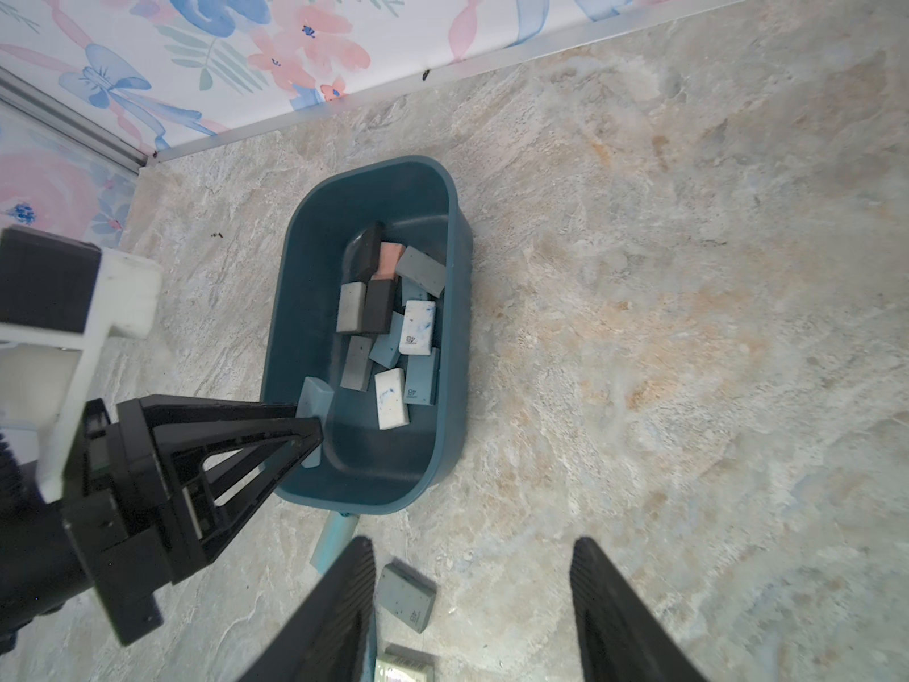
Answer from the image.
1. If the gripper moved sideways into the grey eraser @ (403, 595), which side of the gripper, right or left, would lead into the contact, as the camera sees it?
left
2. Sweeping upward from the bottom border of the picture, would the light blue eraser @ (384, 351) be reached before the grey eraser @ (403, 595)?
no
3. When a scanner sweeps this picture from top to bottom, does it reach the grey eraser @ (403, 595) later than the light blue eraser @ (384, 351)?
yes
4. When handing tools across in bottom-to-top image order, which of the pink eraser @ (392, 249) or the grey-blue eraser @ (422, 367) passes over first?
the grey-blue eraser
